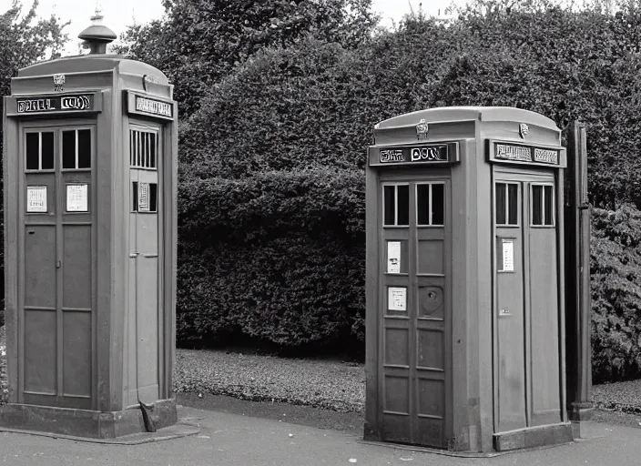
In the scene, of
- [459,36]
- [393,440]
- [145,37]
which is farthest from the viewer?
[145,37]

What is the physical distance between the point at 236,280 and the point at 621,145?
502cm

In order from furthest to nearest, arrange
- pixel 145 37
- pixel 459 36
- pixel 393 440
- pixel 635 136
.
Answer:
pixel 145 37 → pixel 459 36 → pixel 635 136 → pixel 393 440

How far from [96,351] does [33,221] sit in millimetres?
1135

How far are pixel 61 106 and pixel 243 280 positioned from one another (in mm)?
5517

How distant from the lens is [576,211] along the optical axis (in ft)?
27.0

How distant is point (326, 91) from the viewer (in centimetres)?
1572

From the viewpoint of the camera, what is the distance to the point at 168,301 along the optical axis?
8.32 metres

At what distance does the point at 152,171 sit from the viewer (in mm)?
8164

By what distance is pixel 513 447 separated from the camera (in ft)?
24.3

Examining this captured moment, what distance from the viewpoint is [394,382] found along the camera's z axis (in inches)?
301

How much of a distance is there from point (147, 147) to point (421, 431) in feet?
9.85

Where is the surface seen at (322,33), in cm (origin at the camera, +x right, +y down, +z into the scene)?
(5, -407, 2127)

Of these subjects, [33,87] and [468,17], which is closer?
[33,87]

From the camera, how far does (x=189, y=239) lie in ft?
44.6

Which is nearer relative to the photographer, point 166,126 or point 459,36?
point 166,126

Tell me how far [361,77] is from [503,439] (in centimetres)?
916

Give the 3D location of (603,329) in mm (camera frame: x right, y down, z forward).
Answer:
(2756, 945, 10172)

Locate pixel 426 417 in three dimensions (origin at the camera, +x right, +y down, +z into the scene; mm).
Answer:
(760, 1322, 7480)

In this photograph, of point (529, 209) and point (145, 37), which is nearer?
point (529, 209)

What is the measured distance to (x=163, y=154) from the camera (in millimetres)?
8273

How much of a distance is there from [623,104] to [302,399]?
5852 mm

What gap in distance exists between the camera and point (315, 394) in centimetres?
1002
